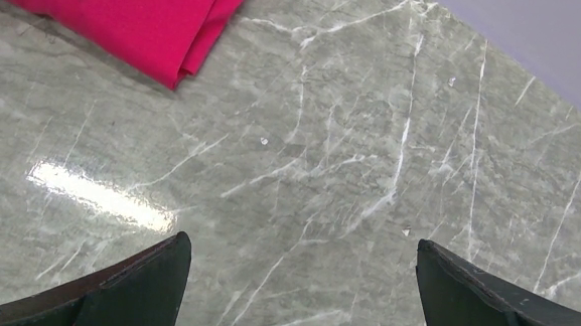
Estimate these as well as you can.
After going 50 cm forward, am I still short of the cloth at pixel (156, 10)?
No.
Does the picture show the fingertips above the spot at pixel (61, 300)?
Yes.
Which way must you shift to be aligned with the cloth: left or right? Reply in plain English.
Pretty sure it's left.
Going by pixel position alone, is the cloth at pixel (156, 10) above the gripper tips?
Yes.
